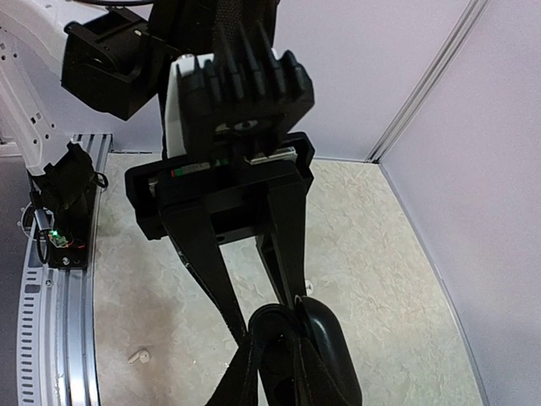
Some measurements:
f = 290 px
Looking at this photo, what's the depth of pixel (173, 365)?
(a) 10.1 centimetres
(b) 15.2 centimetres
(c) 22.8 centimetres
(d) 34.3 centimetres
(d) 34.3 centimetres
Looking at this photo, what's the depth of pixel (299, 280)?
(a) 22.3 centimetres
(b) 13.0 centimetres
(b) 13.0 centimetres
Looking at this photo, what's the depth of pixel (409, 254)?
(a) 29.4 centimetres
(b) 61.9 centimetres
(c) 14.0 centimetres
(b) 61.9 centimetres
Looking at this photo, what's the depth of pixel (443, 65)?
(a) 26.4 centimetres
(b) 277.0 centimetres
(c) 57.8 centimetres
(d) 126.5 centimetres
(c) 57.8 centimetres
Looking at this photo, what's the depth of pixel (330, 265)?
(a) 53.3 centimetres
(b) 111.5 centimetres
(a) 53.3 centimetres
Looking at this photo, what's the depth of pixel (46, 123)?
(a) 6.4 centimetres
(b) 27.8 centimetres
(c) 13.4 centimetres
(b) 27.8 centimetres
